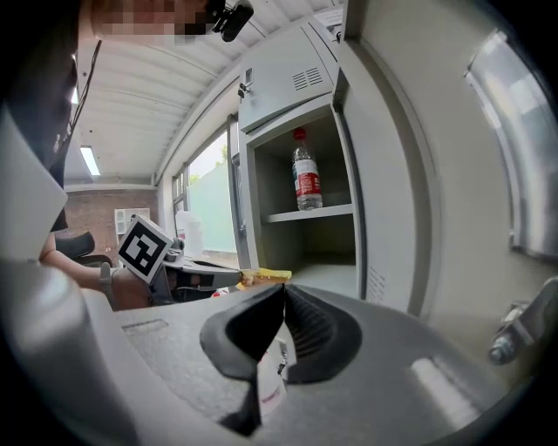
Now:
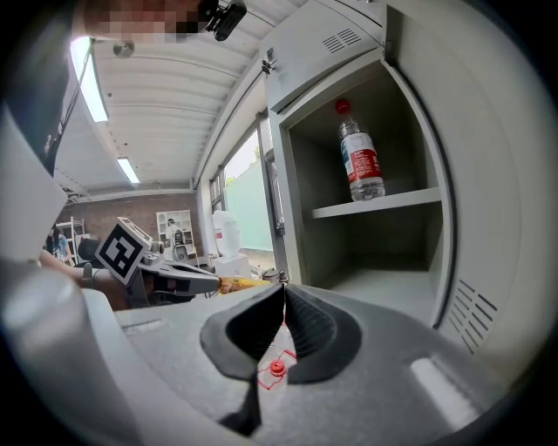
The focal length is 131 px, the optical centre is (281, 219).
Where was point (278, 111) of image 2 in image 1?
[247, 132]
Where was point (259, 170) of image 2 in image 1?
[225, 171]
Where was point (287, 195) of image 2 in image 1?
[248, 203]
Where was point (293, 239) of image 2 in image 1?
[253, 241]
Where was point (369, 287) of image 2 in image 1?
[315, 277]
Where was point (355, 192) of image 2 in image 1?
[300, 204]
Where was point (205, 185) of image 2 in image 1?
[167, 181]
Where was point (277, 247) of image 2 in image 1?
[241, 248]
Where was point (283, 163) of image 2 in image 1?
[247, 176]
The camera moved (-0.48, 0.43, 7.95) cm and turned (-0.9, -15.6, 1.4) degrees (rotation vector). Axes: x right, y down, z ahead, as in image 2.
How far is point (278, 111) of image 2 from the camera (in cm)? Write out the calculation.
In image 1: (247, 132)
Lens distortion: too large to triangulate
Depth ≈ 26.5 cm
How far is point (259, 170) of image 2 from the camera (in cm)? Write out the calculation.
In image 1: (225, 171)
Lens distortion: small
Without the rotation = (225, 171) rotated by (0.9, 15.6, -1.4) degrees = (262, 173)
Shift in x = 262 − 259 = 3 px, too small to triangulate
Depth ≈ 167.5 cm
